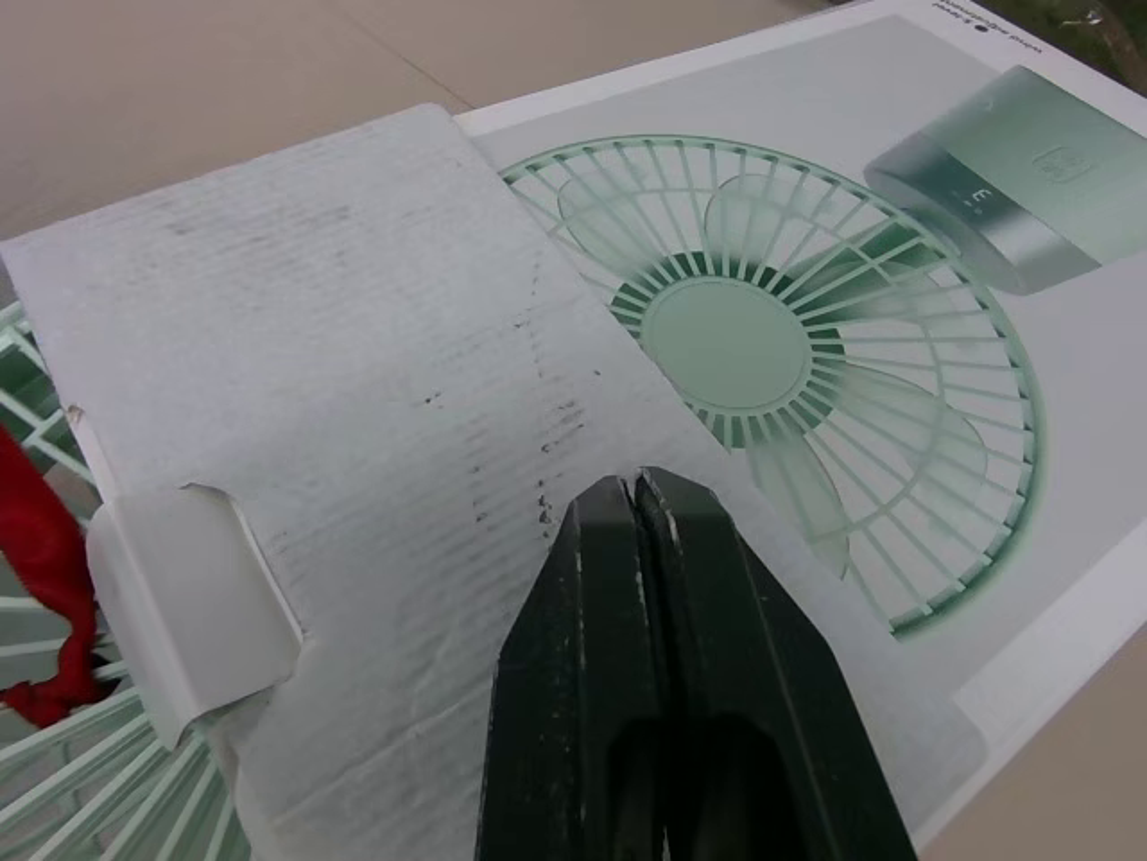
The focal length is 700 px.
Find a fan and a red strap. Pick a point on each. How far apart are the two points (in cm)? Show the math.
Fan: pixel (830, 339), depth ≈ 12.5 cm
Red strap: pixel (42, 542), depth ≈ 9.1 cm
Offset in the image plane ≈ 12.1 cm
Depth offset = 12.5 - 9.1 = 3.4 cm
Straight-line distance = sqrt(offset in the image plane^2 + depth offset^2) = sqrt(12.1^2 + 3.4^2) = 12.6 cm
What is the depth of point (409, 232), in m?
0.129
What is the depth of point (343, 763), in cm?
8.3
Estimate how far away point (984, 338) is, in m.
0.128
